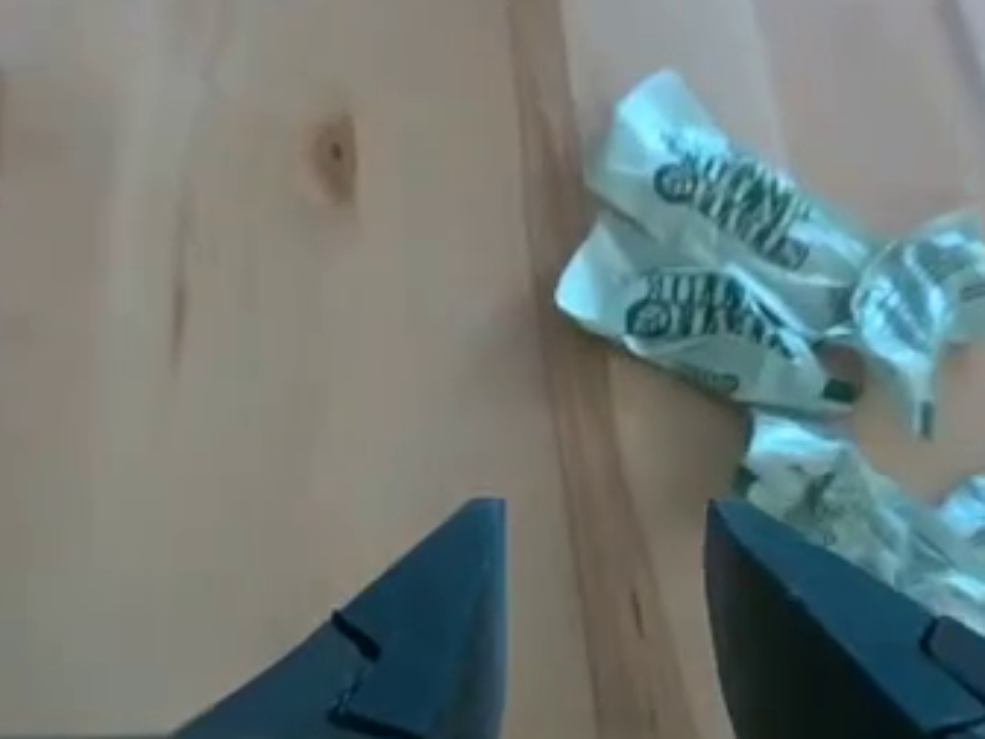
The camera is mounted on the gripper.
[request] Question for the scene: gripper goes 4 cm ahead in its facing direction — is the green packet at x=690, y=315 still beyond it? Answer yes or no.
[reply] Yes
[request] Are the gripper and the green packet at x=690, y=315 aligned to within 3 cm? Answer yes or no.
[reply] Yes
